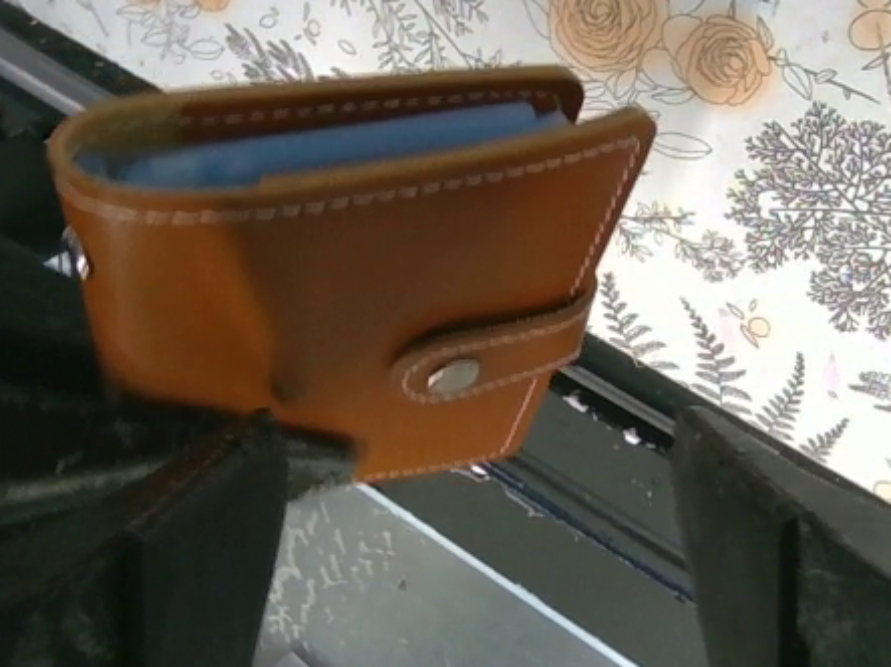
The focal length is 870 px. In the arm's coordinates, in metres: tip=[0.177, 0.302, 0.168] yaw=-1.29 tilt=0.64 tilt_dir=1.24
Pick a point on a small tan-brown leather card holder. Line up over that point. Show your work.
Small tan-brown leather card holder: pixel (352, 298)
Spot straight below the gripper: (523, 381)
Gap right in the image: about -0.011 m
Gap up in the image: about 0.029 m
Image right, in the arm's axes = (cos(yaw), sin(yaw)) = (cos(-1.29), sin(-1.29)) = (0.277, -0.961)
Image up, in the arm's axes = (-sin(yaw), cos(yaw)) = (0.961, 0.277)
Move = gap right * image right + gap up * image up = -0.011 * (0.277, -0.961) + 0.029 * (0.961, 0.277) = (0.025, 0.019) m
Goal = tip + move = (0.177, 0.302) + (0.025, 0.019) = (0.202, 0.321) m
Distance to move = sqrt(0.025^2 + 0.019^2) = 0.031 m
Lined up already (within 0.02 m)? 0.031 >= 0.02, so no
